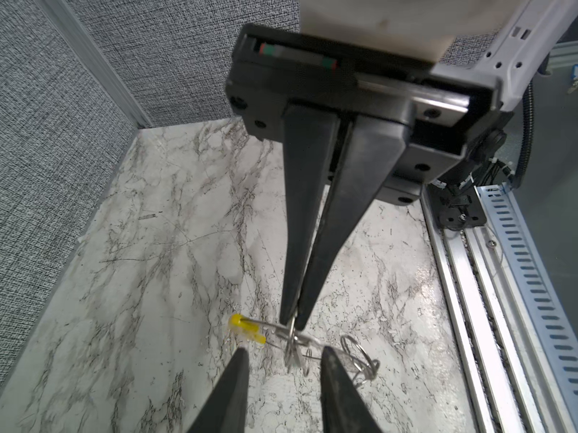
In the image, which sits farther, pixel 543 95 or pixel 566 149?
pixel 543 95

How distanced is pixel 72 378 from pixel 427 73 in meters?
0.577

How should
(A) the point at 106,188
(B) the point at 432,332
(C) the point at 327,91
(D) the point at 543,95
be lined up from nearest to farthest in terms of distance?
(C) the point at 327,91, (B) the point at 432,332, (D) the point at 543,95, (A) the point at 106,188

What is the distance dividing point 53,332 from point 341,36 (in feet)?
2.024

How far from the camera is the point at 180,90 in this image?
67.9 centimetres

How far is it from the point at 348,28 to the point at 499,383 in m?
0.400

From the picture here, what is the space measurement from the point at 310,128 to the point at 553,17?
35.4cm

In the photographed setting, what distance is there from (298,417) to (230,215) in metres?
0.332

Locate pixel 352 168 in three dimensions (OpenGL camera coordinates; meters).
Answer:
(0.022, 0.016, -0.087)

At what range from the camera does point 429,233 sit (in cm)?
40.7

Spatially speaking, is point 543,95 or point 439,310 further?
point 543,95

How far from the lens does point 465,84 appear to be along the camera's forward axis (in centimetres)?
8.9

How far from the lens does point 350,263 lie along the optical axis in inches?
15.70

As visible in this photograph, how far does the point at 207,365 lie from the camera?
13.99 inches

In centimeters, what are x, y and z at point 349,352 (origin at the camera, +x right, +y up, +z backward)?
(8.3, -17.7, -33.3)

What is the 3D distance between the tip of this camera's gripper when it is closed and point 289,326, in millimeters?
14

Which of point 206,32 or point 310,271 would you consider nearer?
point 310,271

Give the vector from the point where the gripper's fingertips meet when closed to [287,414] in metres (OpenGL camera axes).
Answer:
(0.001, -0.189, -0.218)

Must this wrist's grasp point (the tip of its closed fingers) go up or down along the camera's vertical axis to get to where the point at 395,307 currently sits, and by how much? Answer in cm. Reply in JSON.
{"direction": "down", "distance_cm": 7.2}

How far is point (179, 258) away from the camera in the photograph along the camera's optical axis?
459 millimetres

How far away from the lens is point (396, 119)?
0.279ft

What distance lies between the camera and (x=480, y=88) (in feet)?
0.292

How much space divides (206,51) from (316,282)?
676mm

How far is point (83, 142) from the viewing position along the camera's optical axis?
58.5 cm

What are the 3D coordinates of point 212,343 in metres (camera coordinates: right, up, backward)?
(-0.119, -0.187, -0.370)

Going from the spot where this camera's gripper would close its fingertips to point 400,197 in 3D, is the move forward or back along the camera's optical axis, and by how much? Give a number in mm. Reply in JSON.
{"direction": "forward", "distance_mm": 48}

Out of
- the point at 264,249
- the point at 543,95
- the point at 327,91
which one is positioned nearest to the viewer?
the point at 327,91
